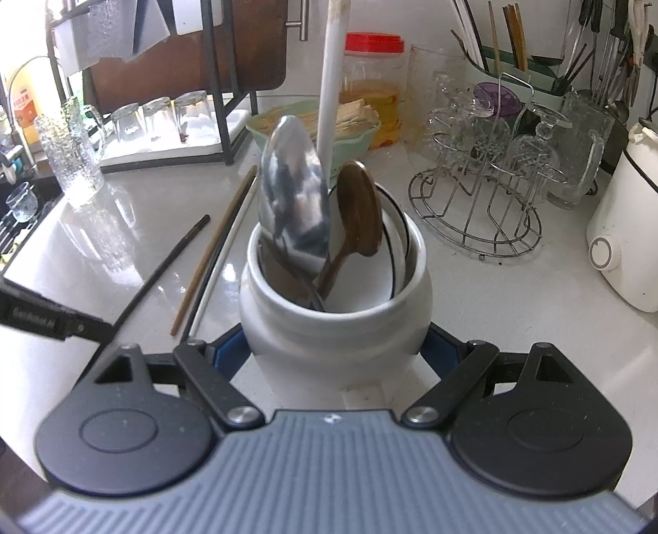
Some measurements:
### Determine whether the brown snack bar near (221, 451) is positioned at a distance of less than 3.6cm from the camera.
I'd need a view that shows the brown snack bar, and this one doesn't.

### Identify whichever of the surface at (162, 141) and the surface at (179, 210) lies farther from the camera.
The surface at (162, 141).

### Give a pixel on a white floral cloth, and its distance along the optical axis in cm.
I don't see a white floral cloth.

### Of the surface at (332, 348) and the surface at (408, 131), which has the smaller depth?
The surface at (332, 348).

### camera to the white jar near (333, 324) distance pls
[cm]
7.8cm.

